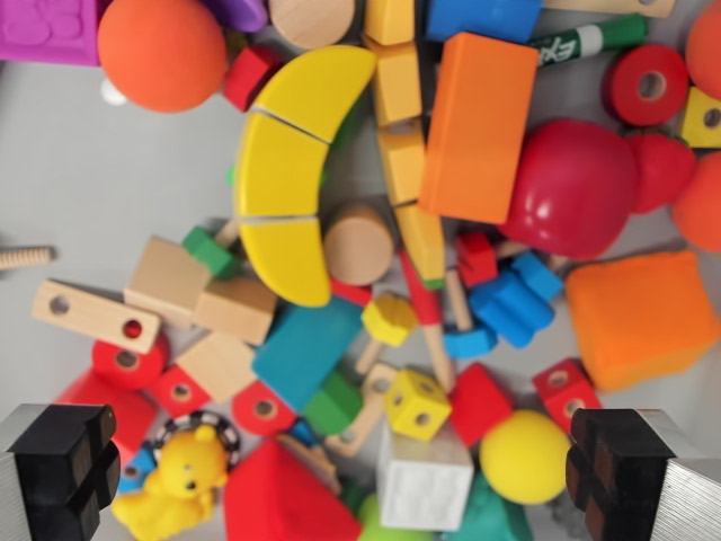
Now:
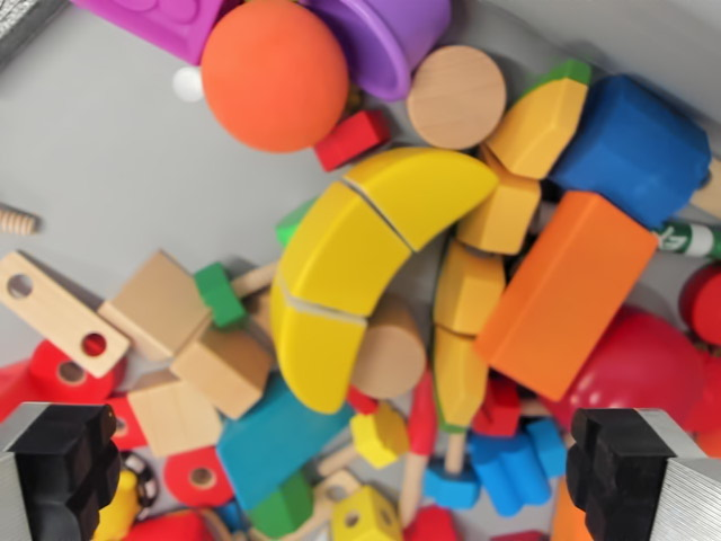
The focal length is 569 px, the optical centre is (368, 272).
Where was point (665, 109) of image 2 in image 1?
out of view
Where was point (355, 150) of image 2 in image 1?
[252, 82]
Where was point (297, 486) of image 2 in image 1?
[340, 385]
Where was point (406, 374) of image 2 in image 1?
[378, 254]
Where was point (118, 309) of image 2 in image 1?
[136, 291]
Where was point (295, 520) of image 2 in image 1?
[349, 413]
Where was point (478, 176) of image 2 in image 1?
[353, 57]
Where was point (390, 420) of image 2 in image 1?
[394, 305]
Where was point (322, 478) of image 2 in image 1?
[363, 376]
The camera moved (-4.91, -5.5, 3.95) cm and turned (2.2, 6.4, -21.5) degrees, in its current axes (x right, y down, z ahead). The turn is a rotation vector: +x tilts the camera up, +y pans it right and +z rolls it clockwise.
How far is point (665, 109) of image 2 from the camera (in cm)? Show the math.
Same point in image 1: out of view, so can't triangulate
Depth ≈ 25.5 cm
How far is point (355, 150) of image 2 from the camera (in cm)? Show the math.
Same point in image 1: (252, 82)
Lens distortion: small
With the camera's turn undone = (252, 82) rotated by (-2.2, -6.4, 21.5) degrees = (263, 60)
Shift in x = 263 - 355 = -92 px
Pixels from centre = 263 - 368 = -105 px
Depth = (focal length * move right - pixels from centre * move ahead) / shift = (569 * (-4.91) - (-105) * 3.95) / (-92) = (-2793.79 - (-414.75)) / (-92) = -2379.04 / (-92) = 25.9 cm
